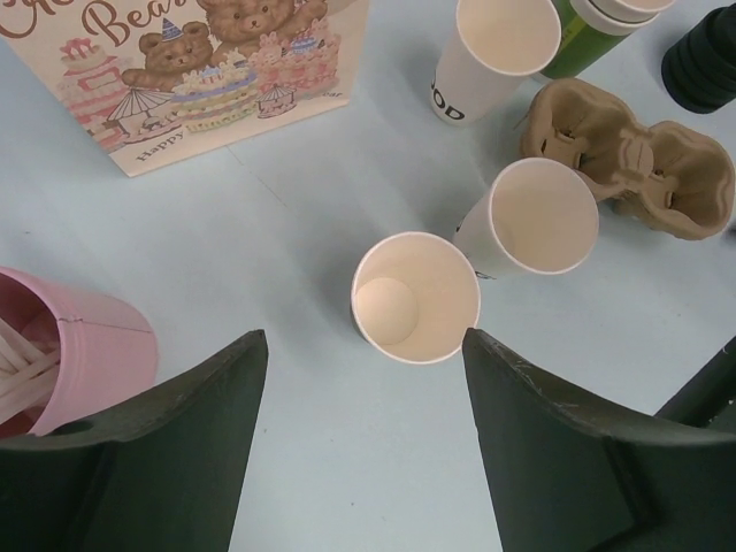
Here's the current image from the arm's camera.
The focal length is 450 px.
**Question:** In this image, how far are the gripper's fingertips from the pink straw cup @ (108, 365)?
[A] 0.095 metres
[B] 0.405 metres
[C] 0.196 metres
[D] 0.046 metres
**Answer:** [C]

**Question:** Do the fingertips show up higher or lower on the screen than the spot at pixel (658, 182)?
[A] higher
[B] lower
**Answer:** [B]

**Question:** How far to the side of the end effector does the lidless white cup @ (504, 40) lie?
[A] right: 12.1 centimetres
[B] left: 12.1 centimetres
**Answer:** [A]

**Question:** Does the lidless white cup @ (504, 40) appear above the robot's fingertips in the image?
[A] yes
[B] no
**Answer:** [A]

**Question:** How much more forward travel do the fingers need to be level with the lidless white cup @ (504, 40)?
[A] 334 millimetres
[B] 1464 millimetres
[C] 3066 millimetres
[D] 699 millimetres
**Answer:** [A]

